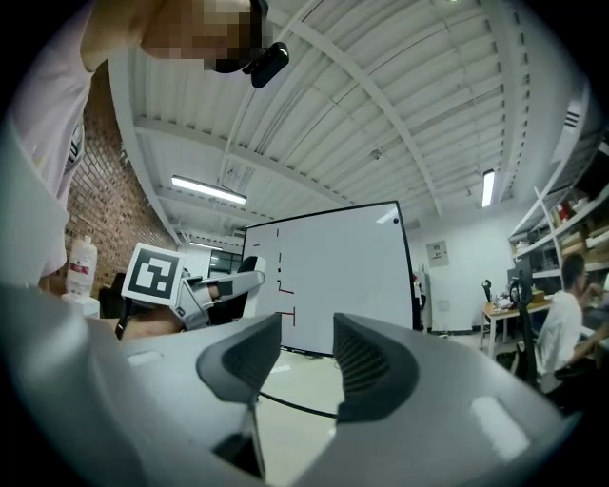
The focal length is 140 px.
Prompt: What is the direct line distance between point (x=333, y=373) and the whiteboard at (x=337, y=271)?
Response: 0.53 m

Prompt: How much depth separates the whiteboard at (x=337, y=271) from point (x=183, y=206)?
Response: 1.91 m

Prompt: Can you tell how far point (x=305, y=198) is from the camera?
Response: 2.80 m

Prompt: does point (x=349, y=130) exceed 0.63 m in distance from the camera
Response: yes

